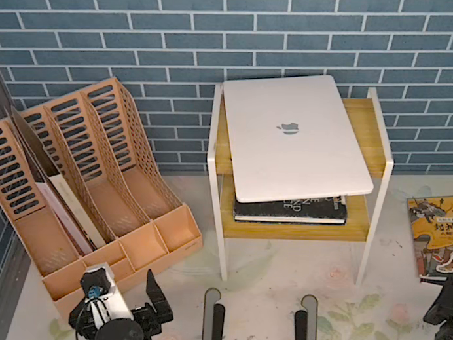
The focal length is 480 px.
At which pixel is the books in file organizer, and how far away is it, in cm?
(84, 240), 94.0 cm
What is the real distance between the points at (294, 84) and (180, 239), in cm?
41.6
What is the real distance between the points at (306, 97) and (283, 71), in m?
0.193
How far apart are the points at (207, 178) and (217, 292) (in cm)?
21.6
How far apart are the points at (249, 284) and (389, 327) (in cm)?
29.7
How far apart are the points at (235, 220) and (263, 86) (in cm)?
25.7
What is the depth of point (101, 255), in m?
0.971
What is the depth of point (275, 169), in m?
0.764
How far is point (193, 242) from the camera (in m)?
1.050
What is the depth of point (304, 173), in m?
0.762
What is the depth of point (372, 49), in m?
1.004
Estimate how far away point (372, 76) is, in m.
1.056
